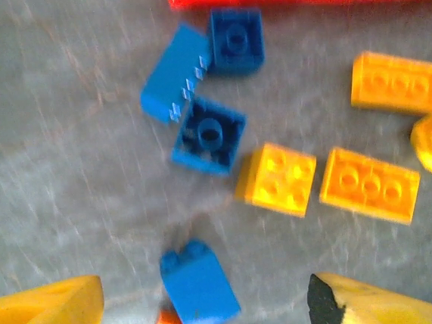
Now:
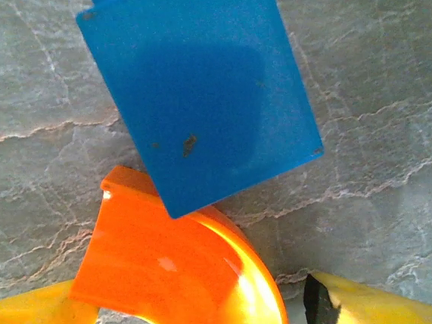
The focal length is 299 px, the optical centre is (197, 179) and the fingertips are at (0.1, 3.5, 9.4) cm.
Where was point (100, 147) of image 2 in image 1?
[153, 301]
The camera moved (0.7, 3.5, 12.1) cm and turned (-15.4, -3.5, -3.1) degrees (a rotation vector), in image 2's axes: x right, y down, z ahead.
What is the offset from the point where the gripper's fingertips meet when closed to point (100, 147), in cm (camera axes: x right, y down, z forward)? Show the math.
Same point in image 1: (153, 301)
Lens distortion: small
Corrected for the turn = (153, 301) rotated by (15.4, 3.5, 3.1) degrees = (170, 212)
Disparity in x = 170 - 100 = 70 px
Pixels from centre = 170 - 197 = -27 px
Depth = (focal length * move right - pixels from centre * move ahead) / disparity = (299 * 0.7 - (-27) * 12.1) / 70 = (209.3 - (-326.7)) / 70 = 536 / 70 = 7.7 cm
Right of the camera = (x - centre x) * depth / focal length = (100 - 197) * 7.7 / 299 = -2.5 cm
Down from the camera = (y - centre y) * depth / focal length = (147 - 179) * 7.7 / 299 = -0.8 cm
From the fingertips = (right, down, depth) - fingertips = (-2.5, -0.8, 7.7) - (0.1, 3.5, 9.4) = (-2.6, -4.3, -1.7) cm
Between the fingers? no
